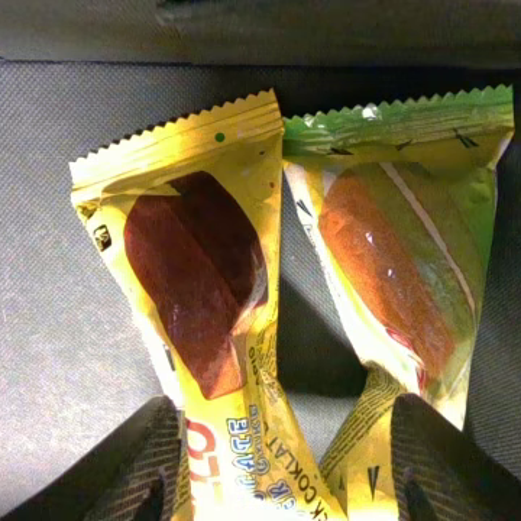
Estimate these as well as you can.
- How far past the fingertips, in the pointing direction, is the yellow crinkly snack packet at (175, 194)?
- 0.027 metres
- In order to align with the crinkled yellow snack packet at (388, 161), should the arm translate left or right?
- right
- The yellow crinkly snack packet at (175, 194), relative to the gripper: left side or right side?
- left
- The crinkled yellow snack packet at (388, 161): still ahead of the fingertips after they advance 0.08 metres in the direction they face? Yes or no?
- no
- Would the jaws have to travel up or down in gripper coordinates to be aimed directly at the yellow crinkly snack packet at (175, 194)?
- up
